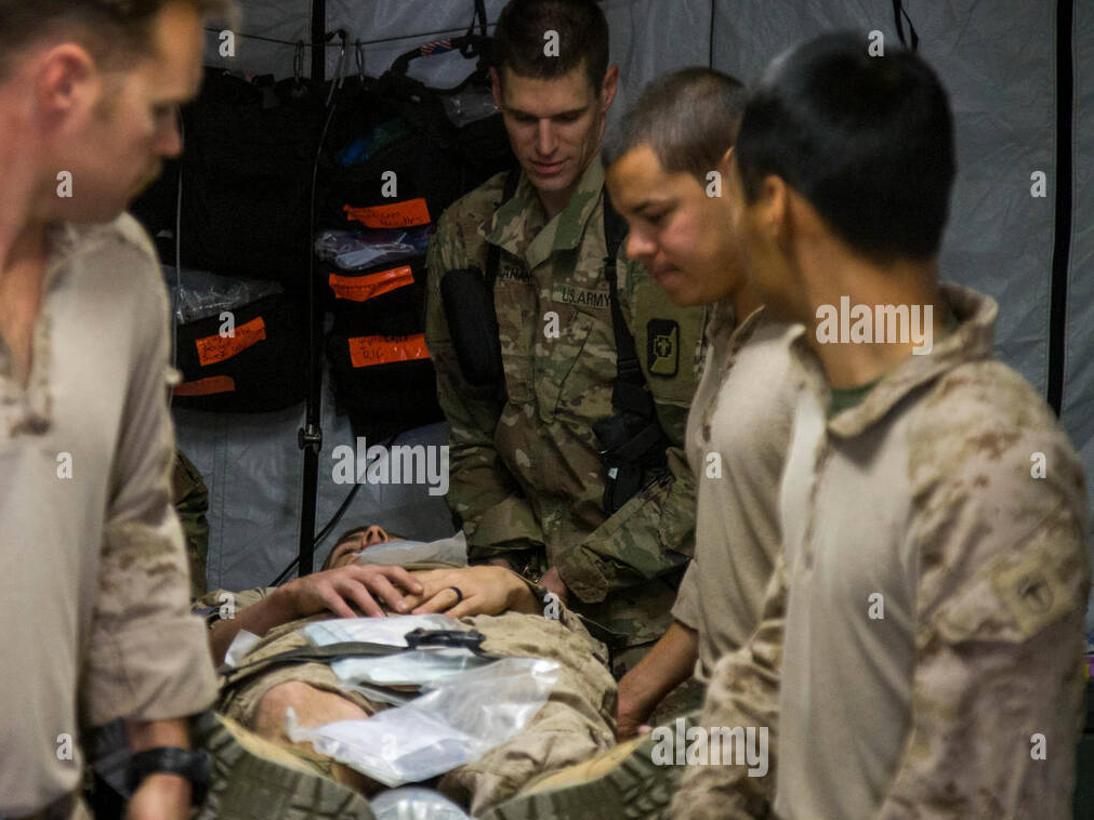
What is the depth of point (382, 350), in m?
3.562
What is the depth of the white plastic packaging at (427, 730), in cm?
223.8
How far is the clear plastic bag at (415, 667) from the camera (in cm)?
241.8
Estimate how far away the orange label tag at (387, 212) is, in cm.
355.3
